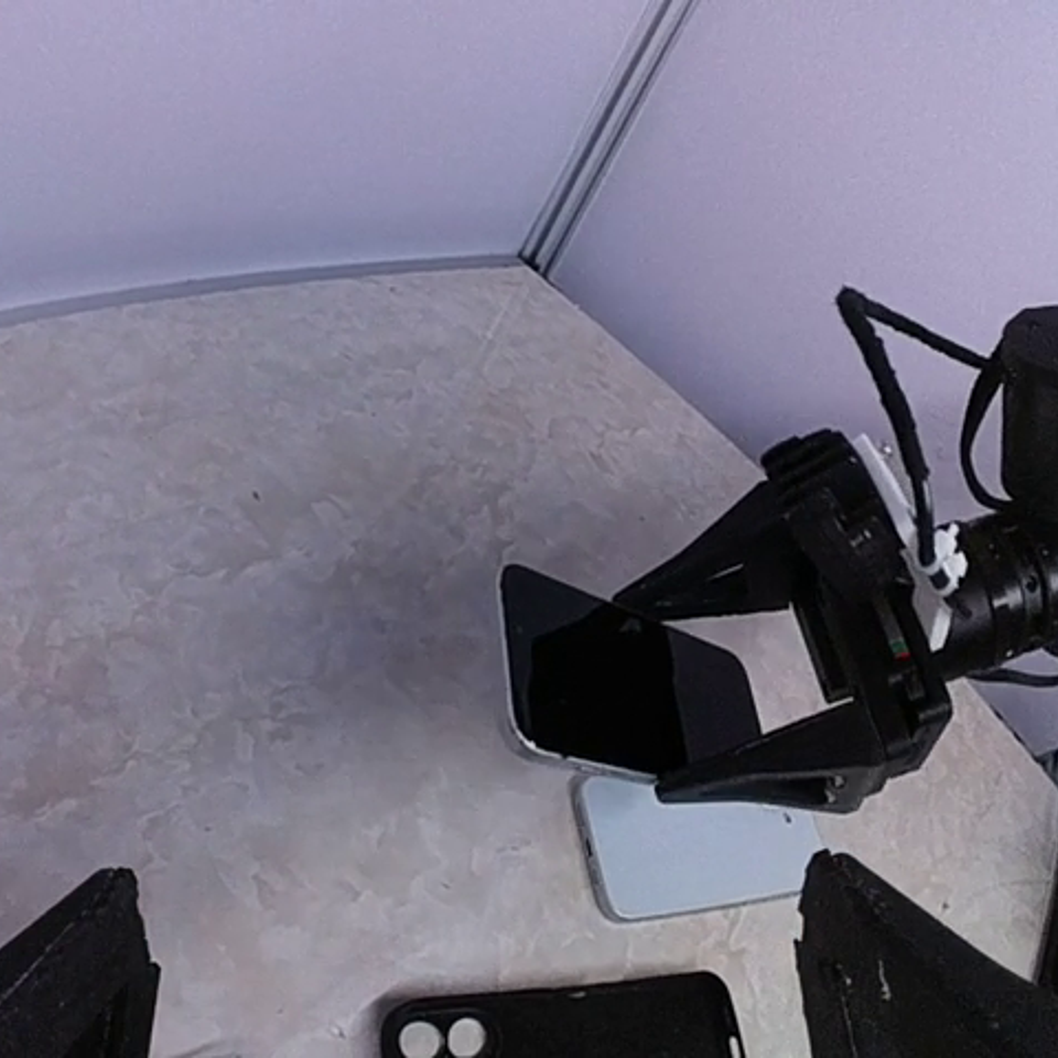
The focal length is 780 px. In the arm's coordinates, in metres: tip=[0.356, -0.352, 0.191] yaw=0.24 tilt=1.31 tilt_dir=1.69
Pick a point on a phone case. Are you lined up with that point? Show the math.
Phone case: pixel (677, 1015)
Spot straight below the gripper: below the image
Offset right in the image: about 0.166 m
Offset up in the image: about 0.027 m
Image right, in the arm's axes = (cos(yaw), sin(yaw)) = (cos(0.24), sin(0.24)) = (0.971, 0.238)
Image up, in the arm's axes = (-sin(yaw), cos(yaw)) = (-0.238, 0.971)
Move = offset right * image right + offset up * image up = 0.166 * (0.971, 0.238) + 0.027 * (-0.238, 0.971) = (0.155, 0.066) m
Target = tip + move = (0.356, -0.352) + (0.155, 0.066) = (0.511, -0.286) m
Length of the move = sqrt(0.155^2 + 0.066^2) = 0.168 m
Lined up (within 0.02 m)? 0.168 >= 0.02, so no
